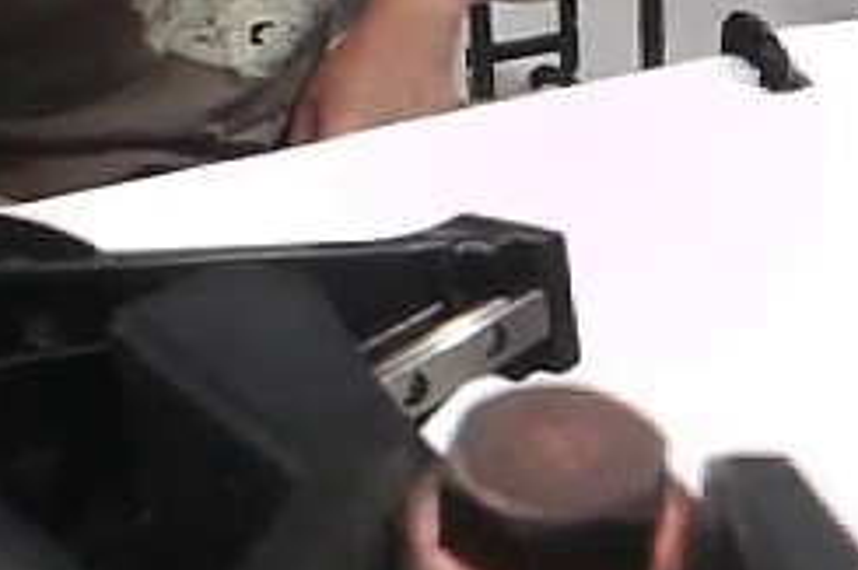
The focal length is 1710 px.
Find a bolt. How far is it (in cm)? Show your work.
Position in the image: (555, 470)
Opposite edges: (443, 493), (667, 493)
Span in the image = 667 - 443 = 224 px
Real span: about 1.4 cm
Depth = focal length * real span / span in the image = 1710 * 1.4 / 224 = 10.7 cm
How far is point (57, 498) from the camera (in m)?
0.190
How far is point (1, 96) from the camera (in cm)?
78.9
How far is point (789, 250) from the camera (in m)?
0.673
